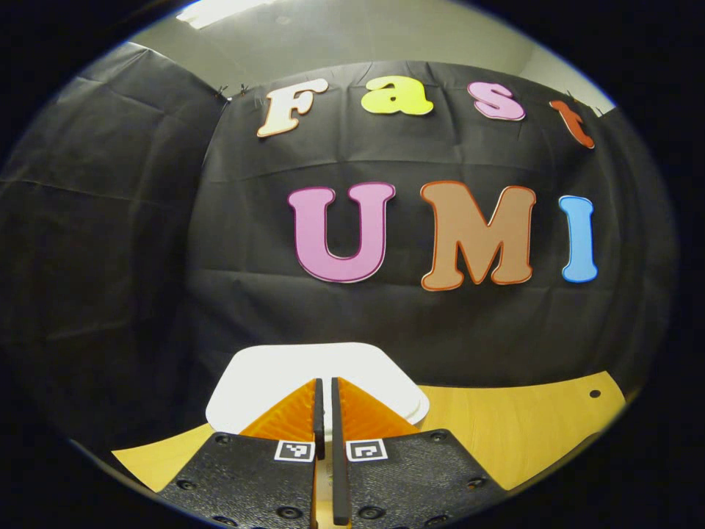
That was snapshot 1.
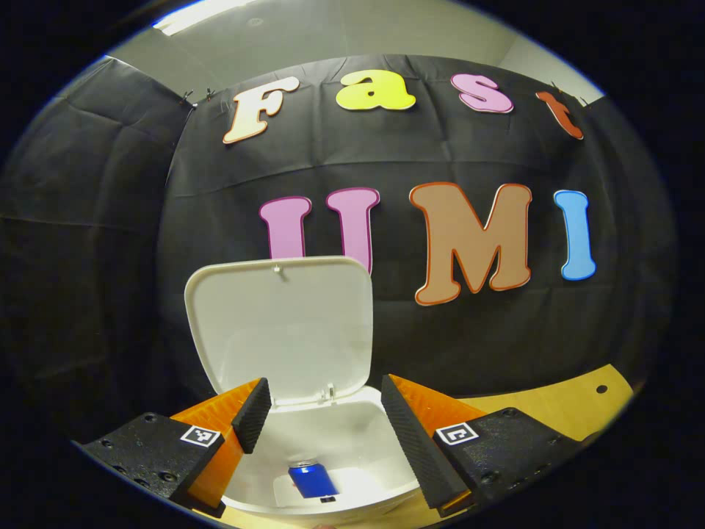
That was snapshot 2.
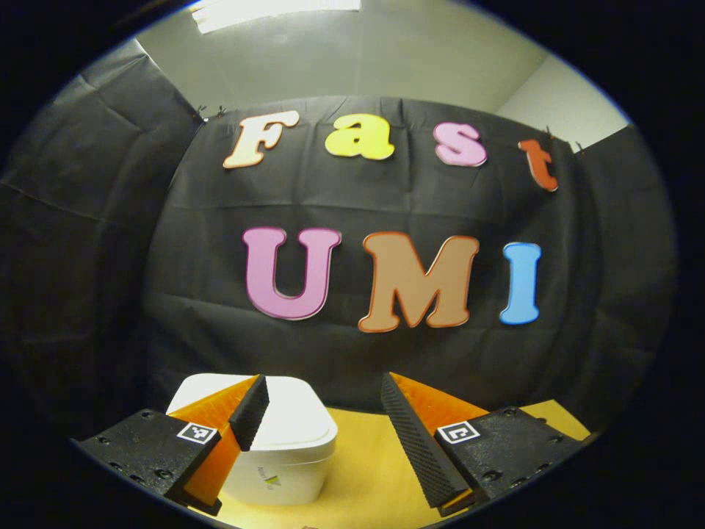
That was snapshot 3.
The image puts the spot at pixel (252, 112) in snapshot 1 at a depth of 67 cm.
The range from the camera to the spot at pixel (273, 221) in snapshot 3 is 66 cm.
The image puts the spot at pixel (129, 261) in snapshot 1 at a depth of 40 cm.
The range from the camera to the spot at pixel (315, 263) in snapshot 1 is 64 cm.
